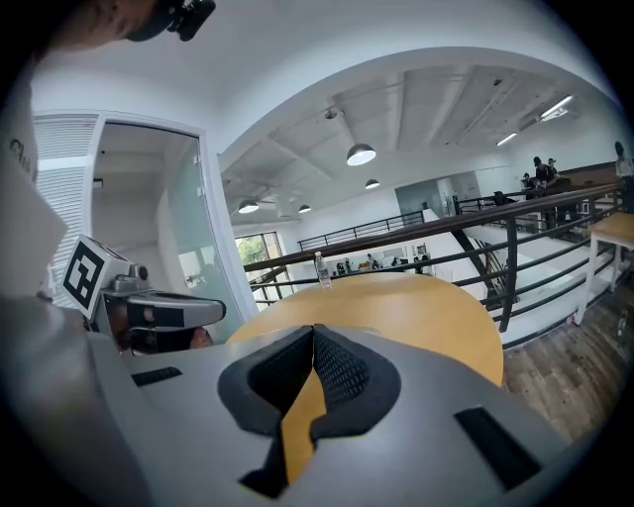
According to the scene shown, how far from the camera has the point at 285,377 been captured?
0.236 feet

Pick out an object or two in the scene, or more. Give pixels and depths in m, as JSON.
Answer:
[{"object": "tabletop", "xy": [417, 303], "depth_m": 0.471}, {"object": "bottle", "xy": [322, 269], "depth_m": 0.890}]

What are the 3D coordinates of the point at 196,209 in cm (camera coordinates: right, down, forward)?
(-106.0, -35.8, 109.0)

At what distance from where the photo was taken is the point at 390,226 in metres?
5.618

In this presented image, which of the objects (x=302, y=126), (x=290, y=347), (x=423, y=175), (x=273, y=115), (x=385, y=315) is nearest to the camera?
(x=290, y=347)

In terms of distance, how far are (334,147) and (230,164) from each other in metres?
3.427

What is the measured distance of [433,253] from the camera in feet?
13.660

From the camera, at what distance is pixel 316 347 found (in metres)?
0.098

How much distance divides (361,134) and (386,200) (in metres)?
2.769

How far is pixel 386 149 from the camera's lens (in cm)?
446.5

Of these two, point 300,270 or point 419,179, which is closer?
point 419,179

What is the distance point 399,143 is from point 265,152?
4.385 m

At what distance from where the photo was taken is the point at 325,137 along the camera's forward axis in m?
3.282

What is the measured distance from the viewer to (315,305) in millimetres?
712

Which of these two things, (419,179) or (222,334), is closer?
(222,334)

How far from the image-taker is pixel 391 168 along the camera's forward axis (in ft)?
16.343

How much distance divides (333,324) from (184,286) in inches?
64.06

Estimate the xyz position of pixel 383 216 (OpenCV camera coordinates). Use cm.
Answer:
(267.1, -134.6, 562.1)
